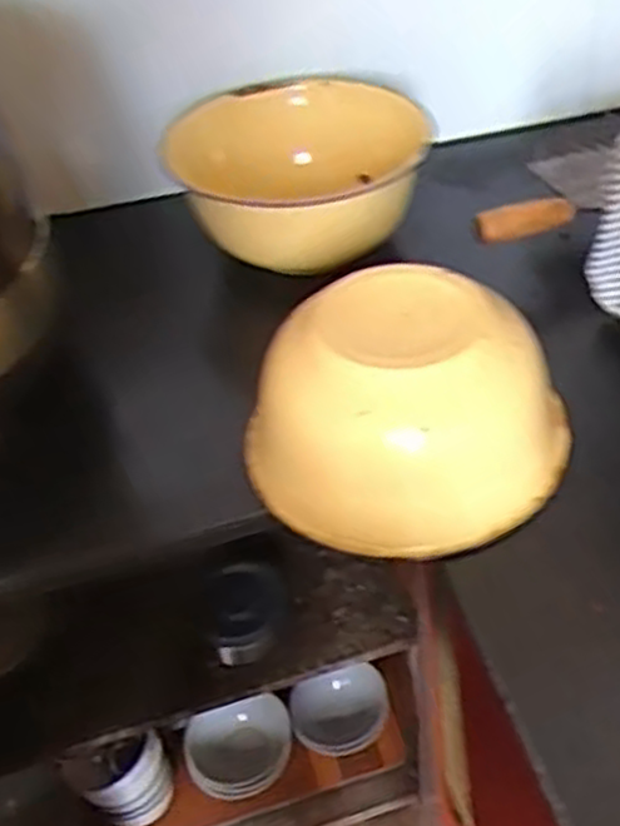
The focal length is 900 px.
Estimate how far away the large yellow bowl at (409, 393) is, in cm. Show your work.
Edges: (243, 437), (573, 437)
Real size ≈ 23.5 cm
Size in the image = 573 - 243 = 330 px
Distance = focal length · real size / size in the image = 900 · 23.5 / 330 = 64.1 cm
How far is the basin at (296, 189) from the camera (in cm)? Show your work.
Edges: (158, 146), (431, 145)
Real size ≈ 27.2 cm
Size in the image = √((431 - 158)² + (146 - 145)²) = 273 px
Distance = focal length · real size / size in the image = 900 · 27.2 / 273 = 89.7 cm
